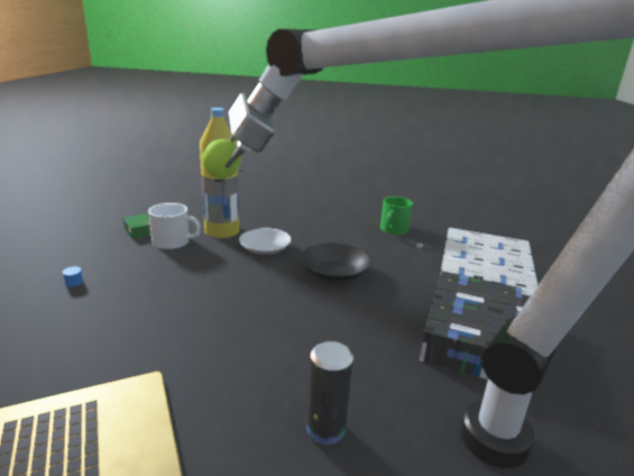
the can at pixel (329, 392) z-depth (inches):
22.6
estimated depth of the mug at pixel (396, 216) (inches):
47.8
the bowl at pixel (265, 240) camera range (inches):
45.3
